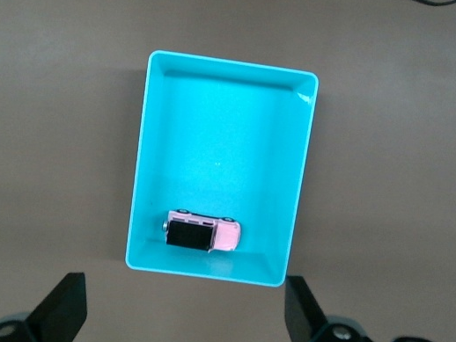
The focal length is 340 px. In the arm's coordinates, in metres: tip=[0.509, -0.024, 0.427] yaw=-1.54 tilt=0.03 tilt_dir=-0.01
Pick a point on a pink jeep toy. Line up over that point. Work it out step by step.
Pink jeep toy: pixel (187, 229)
Spot straight below the gripper: (201, 172)
Gap right in the picture ≈ -0.023 m
Gap up in the picture ≈ -0.087 m
Picture right, in the arm's axes = (cos(yaw), sin(yaw)) = (cos(-1.54), sin(-1.54)) = (0.031, -1.000)
Picture up, in the arm's axes = (-sin(yaw), cos(yaw)) = (1.000, 0.031)
Move = gap right × picture right + gap up × picture up = -0.023 × (0.031, -1.000) + (-0.087) × (1.000, 0.031) = (-0.088, 0.020) m
New position = tip + move = (0.509, -0.024) + (-0.088, 0.020) = (0.421, -0.004) m
Length of the move = √((-0.088)² + 0.020²) = 0.090 m
Already lined up (within 0.02 m)? 0.090 ≥ 0.02, so no
